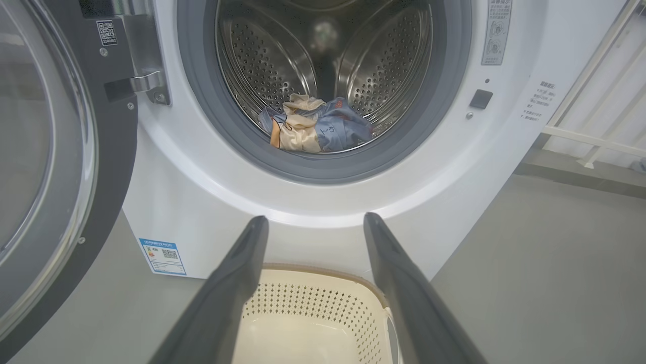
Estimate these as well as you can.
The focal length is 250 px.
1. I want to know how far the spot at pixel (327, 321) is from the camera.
50 cm.
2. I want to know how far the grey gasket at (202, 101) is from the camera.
31 cm.
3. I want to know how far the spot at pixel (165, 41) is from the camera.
27 cm.
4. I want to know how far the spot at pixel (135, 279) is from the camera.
52 cm.
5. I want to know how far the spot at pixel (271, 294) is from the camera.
47 cm.
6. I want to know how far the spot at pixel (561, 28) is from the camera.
24 cm.
